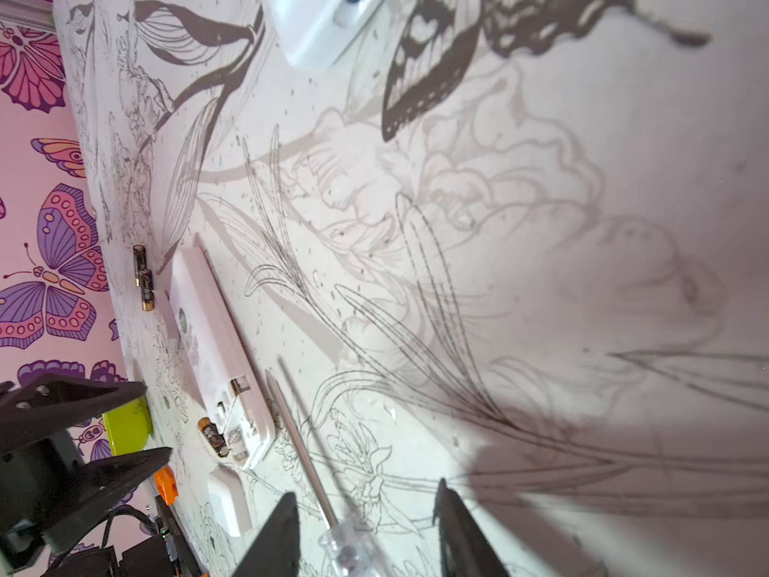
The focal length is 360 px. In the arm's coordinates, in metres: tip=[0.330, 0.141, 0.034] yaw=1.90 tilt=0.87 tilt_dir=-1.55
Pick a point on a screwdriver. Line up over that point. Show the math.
Screwdriver: pixel (359, 567)
Where the gripper would land: (426, 468)
Error right in the image ≈ -0.035 m
Error up in the image ≈ -0.064 m
Image right, in the arm's axes = (cos(yaw), sin(yaw)) = (cos(1.90), sin(1.90)) = (-0.323, 0.946)
Image up, in the arm's axes = (-sin(yaw), cos(yaw)) = (-0.946, -0.323)
Move = error right × image right + error up × image up = -0.035 × (-0.323, 0.946) + (-0.064) × (-0.946, -0.323) = (0.072, -0.012) m
Goal = tip + move = (0.330, 0.141) + (0.072, -0.012) = (0.402, 0.129) m
Length of the move = √(0.072² + (-0.012)²) = 0.073 m
Lined up before moving (within 0.02 m)? 0.073 ≥ 0.02, so no
